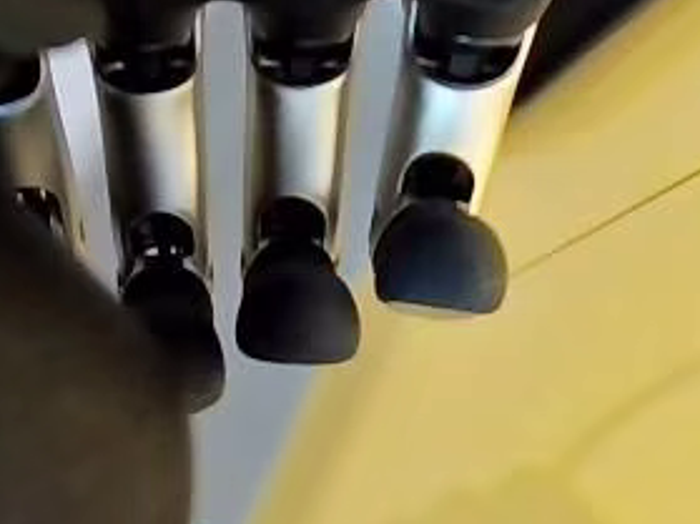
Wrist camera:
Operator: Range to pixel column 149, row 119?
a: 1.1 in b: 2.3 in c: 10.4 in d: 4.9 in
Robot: d
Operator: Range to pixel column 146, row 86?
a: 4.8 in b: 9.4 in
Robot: a
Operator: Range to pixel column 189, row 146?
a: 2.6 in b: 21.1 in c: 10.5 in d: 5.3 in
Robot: d
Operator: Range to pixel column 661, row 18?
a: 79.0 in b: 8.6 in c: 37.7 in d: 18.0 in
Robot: d
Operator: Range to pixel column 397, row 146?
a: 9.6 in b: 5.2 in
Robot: b
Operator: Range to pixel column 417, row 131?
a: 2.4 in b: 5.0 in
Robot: b
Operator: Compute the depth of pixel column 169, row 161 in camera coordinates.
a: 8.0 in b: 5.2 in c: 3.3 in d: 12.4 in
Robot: b
